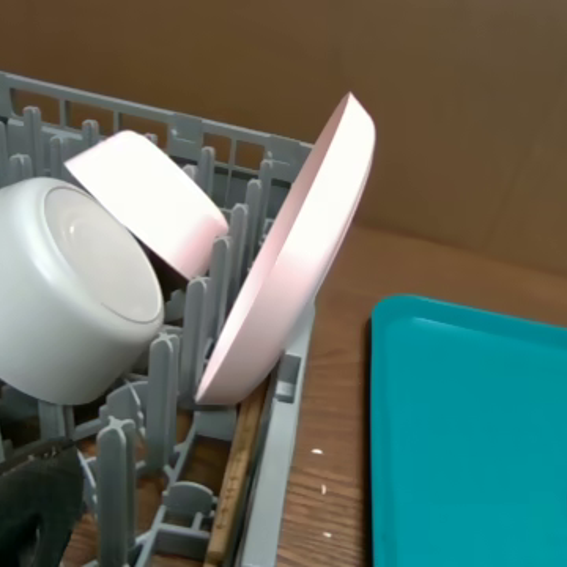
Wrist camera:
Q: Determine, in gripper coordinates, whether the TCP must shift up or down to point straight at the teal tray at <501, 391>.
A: down
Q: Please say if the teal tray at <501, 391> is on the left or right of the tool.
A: right
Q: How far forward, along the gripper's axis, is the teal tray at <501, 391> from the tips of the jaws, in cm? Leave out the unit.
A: 24.8
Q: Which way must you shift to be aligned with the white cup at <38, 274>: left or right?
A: left
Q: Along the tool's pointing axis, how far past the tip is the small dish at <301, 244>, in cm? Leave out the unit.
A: 12.7
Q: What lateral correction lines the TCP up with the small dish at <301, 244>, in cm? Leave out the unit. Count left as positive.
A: 1.1
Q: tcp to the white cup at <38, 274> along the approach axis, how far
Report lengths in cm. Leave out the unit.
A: 11.9
